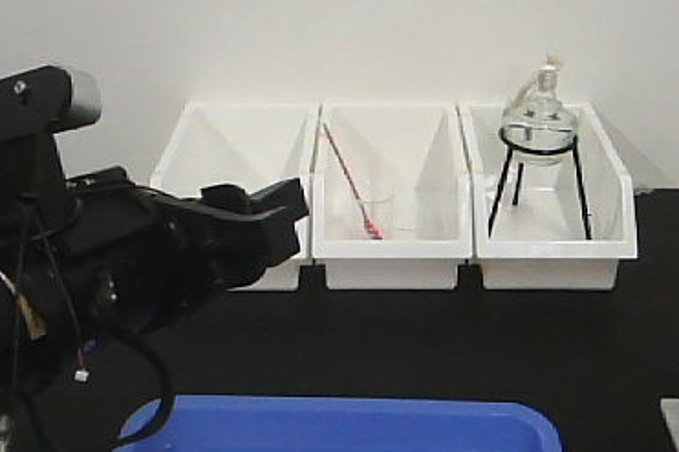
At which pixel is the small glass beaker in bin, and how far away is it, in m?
(377, 216), 0.993 m
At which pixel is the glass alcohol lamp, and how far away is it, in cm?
(540, 129), 94.3 cm
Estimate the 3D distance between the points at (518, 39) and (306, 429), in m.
0.50
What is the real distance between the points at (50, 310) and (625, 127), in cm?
83.6
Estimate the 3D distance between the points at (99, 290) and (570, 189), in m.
0.79
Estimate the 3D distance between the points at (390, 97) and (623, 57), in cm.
26.7
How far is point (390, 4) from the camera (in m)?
1.00
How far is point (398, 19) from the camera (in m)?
1.00
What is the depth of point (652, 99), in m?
1.04
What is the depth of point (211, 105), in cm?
103.8
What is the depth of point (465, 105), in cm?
103.5
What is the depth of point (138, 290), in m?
0.36
